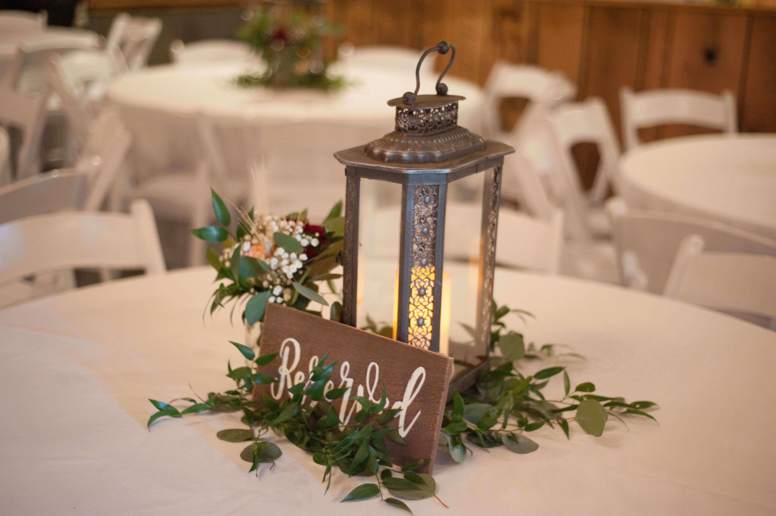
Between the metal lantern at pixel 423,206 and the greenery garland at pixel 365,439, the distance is 28 centimeters.
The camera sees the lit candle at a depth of 142 centimeters.
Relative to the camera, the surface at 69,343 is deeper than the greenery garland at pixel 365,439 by 31 centimeters.
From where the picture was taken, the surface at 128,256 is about 205 centimeters away.
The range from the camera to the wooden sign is 143 centimeters.
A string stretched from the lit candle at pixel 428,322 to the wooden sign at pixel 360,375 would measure 11 centimeters.
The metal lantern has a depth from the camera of 137 centimeters.
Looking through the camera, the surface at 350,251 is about 145 centimeters away.
